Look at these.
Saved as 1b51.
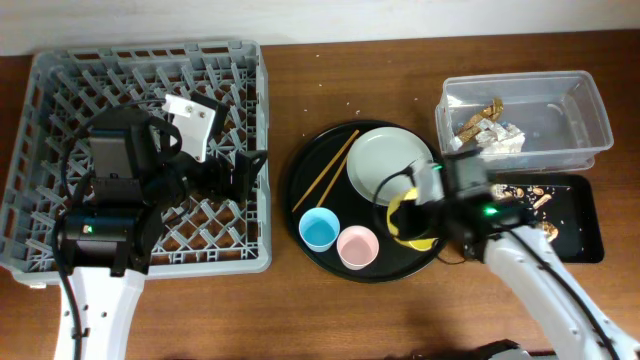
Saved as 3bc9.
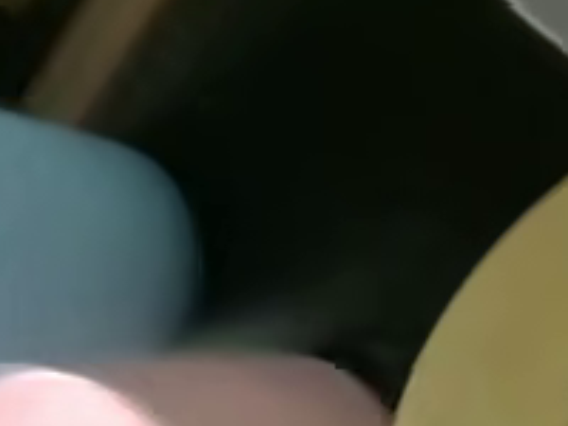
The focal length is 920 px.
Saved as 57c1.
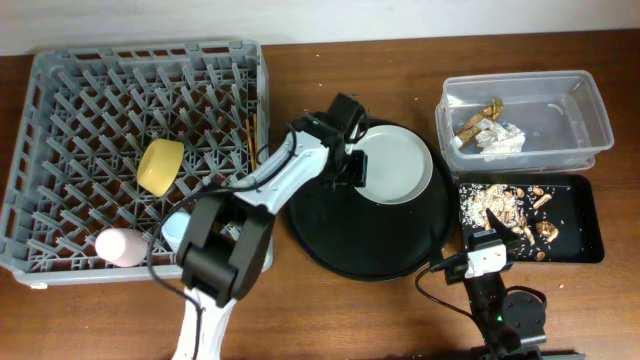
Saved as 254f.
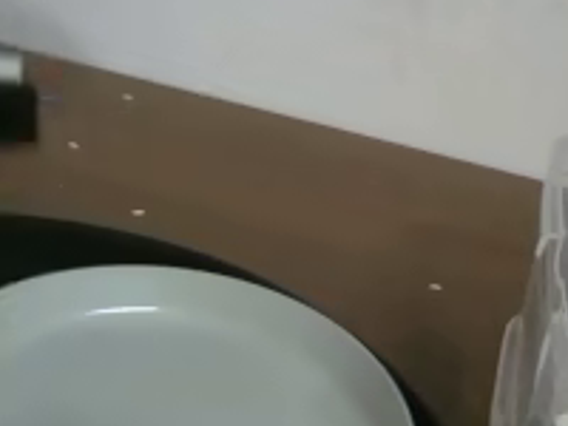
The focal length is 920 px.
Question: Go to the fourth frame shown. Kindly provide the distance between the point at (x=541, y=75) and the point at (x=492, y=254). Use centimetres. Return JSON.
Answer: {"result_cm": 13.9}

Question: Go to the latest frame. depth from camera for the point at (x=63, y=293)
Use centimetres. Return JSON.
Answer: {"result_cm": 38.7}

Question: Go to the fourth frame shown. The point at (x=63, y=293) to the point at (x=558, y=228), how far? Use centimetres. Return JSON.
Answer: {"result_cm": 20.0}

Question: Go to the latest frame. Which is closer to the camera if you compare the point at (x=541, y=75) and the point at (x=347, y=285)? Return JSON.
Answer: {"result": "point at (x=347, y=285)"}

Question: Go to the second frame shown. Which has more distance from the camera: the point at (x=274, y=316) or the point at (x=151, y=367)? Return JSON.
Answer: {"result": "point at (x=274, y=316)"}

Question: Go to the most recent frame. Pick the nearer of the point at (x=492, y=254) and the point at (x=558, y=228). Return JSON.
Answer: {"result": "point at (x=558, y=228)"}

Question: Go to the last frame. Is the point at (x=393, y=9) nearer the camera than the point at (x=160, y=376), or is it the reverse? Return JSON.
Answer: {"result": "point at (x=160, y=376)"}

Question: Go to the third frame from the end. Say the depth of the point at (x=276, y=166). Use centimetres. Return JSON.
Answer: {"result_cm": 22.9}

